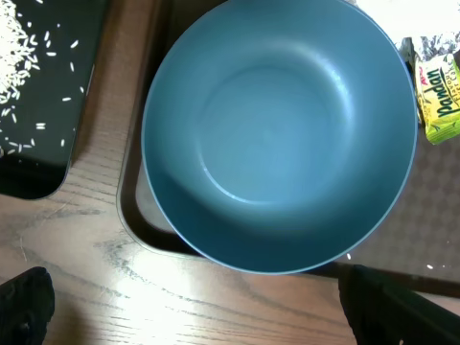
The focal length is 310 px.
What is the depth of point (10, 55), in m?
0.23
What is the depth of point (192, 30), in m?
0.21
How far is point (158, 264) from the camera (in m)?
0.28
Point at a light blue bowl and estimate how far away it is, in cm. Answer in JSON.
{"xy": [279, 133], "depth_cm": 27.0}
